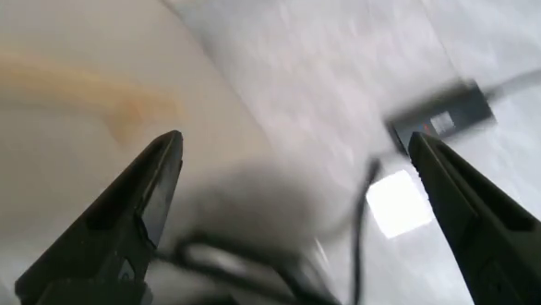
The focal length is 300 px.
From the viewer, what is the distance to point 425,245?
2.136ft

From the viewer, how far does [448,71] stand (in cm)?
62.9

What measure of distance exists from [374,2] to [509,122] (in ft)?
1.233

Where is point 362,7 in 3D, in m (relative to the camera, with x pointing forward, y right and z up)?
(0.643, 0.200, 0.315)

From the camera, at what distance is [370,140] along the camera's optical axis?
0.660 m

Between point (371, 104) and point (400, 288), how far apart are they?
0.414 meters

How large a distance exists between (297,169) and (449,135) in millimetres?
326

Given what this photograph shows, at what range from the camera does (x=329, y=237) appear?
704 mm

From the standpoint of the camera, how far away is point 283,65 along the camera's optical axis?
2.229ft

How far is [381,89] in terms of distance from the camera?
64.6 cm

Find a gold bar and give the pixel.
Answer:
[93, 87]

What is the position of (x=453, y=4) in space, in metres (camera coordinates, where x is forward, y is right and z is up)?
(0.614, 0.385, 0.311)

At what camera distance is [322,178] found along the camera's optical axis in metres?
0.692

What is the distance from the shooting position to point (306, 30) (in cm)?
66.4

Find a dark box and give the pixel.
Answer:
[444, 115]

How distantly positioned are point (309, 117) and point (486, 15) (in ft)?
1.382
